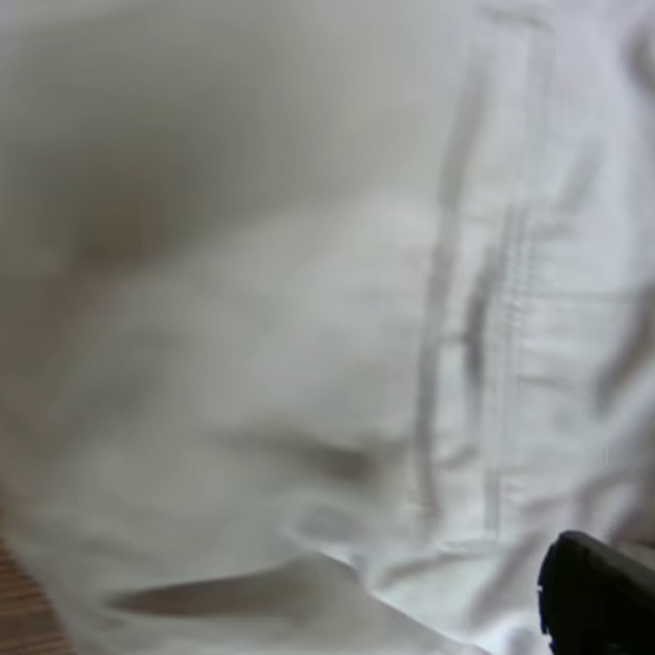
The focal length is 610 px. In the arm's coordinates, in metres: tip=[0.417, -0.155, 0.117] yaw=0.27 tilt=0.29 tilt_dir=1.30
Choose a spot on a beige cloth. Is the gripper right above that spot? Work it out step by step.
Beige cloth: pixel (403, 253)
Where the gripper would land: (203, 366)
Offset right in the picture: about 0.072 m
Offset up in the picture: about 0.037 m
Picture right, in the arm's axes = (cos(yaw), sin(yaw)) = (cos(0.27), sin(0.27)) = (0.964, 0.267)
Picture up, in the arm's axes = (-sin(yaw), cos(yaw)) = (-0.267, 0.964)
Move = offset right * picture right + offset up * picture up = 0.072 * (0.964, 0.267) + 0.037 * (-0.267, 0.964) = (0.060, 0.055) m
Target = tip + move = (0.417, -0.155) + (0.060, 0.055) = (0.477, -0.100) m
Length of the move = sqrt(0.060^2 + 0.055^2) = 0.081 m
Lined up (within 0.02 m)? 0.081 >= 0.02, so no
